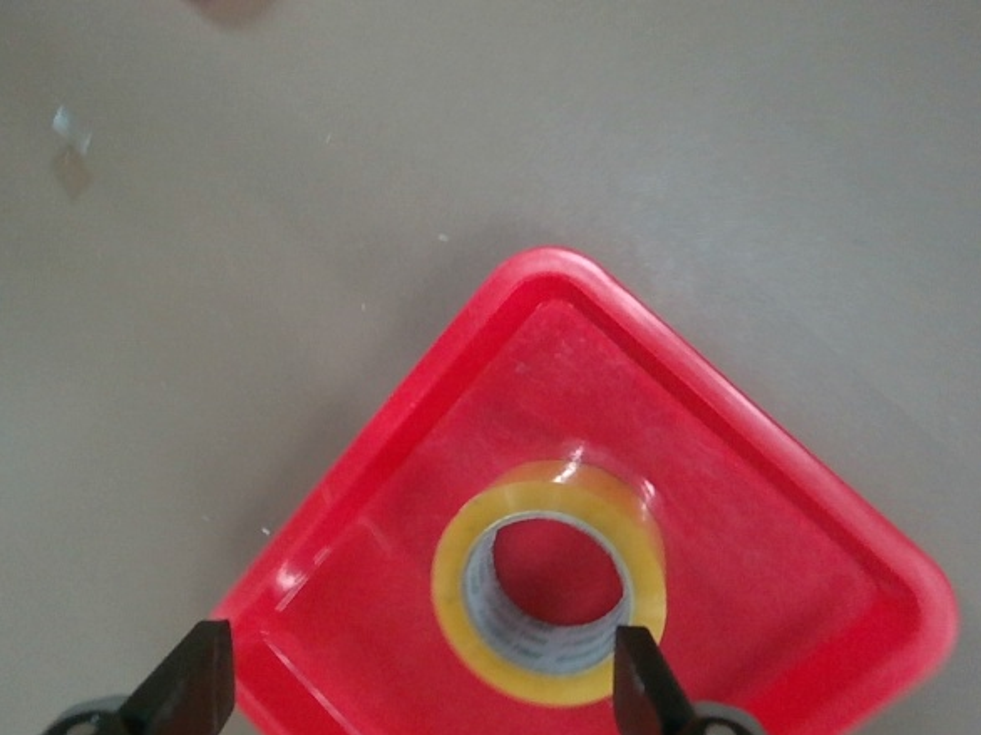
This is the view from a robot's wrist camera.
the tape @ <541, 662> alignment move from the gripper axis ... right by 4.6 cm; down by 8.5 cm
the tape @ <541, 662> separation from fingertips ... 17.5 cm
